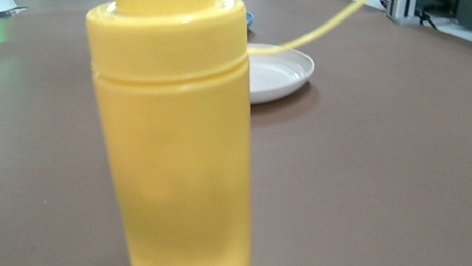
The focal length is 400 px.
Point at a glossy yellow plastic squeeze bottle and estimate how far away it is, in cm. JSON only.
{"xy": [169, 43], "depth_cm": 12.4}
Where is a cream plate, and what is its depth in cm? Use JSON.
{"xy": [278, 75], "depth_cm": 52.9}
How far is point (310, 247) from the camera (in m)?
0.26
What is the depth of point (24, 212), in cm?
31.2
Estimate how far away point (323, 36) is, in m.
0.71
